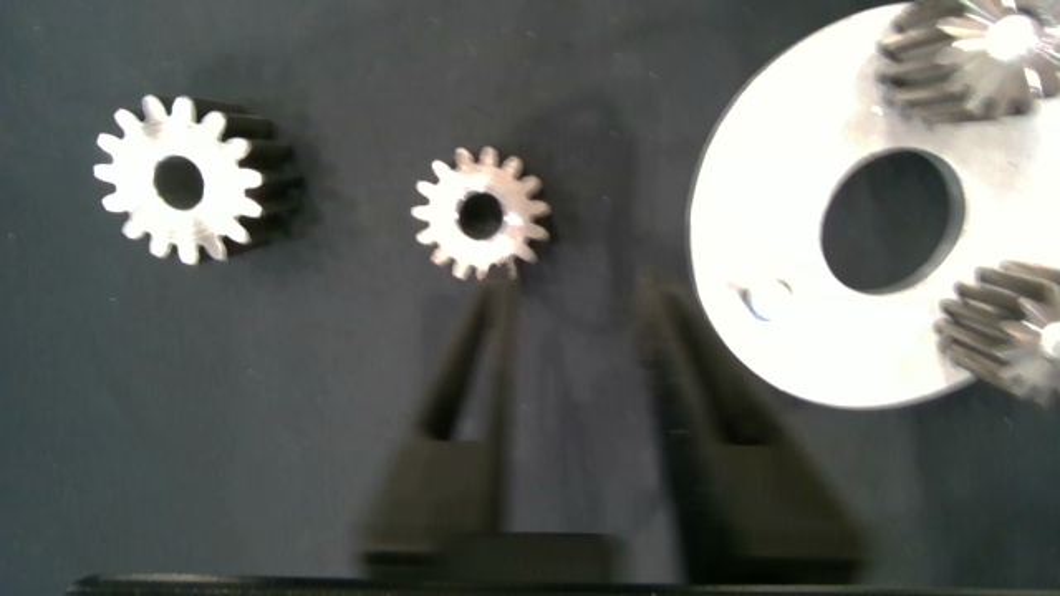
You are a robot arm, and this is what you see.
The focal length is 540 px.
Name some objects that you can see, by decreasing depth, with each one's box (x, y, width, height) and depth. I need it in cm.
silver metal gear: [411, 147, 139, 131], 19.0 cm
round metal plate: [689, 5, 371, 402], 18.7 cm
silver metal gear: [937, 262, 123, 144], 18.4 cm
metal bevel gear: [94, 96, 206, 169], 17.2 cm
silver metal gear: [878, 0, 182, 121], 15.5 cm

